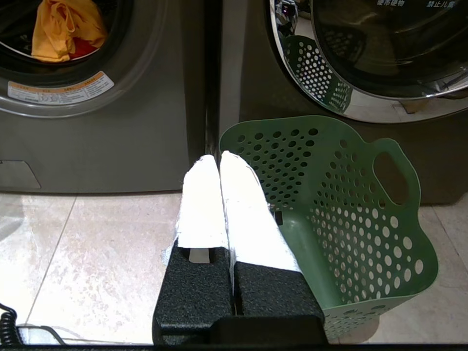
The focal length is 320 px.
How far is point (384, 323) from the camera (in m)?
0.691
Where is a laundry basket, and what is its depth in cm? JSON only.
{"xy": [347, 219], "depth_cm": 67.0}
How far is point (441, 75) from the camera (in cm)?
58.1
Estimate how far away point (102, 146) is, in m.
0.809
